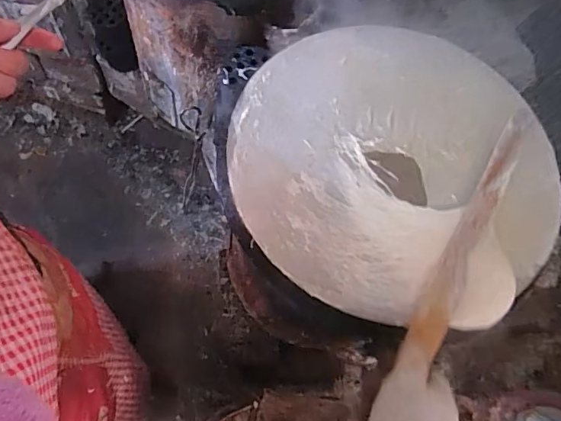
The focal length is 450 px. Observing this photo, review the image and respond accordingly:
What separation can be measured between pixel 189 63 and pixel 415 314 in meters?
0.581

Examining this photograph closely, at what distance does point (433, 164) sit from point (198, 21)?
0.421 metres

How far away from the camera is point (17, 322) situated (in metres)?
0.275

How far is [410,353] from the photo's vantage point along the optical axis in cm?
45.1

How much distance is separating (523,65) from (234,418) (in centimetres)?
136.0

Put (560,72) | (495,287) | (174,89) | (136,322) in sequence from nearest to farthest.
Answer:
(495,287), (174,89), (136,322), (560,72)

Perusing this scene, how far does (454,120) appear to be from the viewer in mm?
562

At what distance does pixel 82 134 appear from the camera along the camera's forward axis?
1417 millimetres

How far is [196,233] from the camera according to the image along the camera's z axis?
4.459ft

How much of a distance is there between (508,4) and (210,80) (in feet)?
4.111

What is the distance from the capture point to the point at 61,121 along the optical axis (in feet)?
4.655

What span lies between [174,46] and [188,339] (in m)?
0.825

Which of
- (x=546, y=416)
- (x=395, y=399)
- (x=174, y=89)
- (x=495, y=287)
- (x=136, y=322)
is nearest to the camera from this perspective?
(x=395, y=399)

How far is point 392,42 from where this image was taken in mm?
599

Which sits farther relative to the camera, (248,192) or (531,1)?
(531,1)

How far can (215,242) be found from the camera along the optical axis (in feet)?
4.448

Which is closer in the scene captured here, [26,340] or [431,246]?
[26,340]

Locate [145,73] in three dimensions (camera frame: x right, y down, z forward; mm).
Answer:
(-289, -292, 909)

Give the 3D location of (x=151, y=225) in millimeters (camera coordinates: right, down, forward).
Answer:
(-401, 45, 1359)

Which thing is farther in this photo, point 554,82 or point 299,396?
point 554,82

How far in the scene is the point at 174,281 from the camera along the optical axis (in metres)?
1.318

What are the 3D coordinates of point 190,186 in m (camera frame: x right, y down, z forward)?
(-0.289, -0.077, 1.401)

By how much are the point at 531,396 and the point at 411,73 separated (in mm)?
461
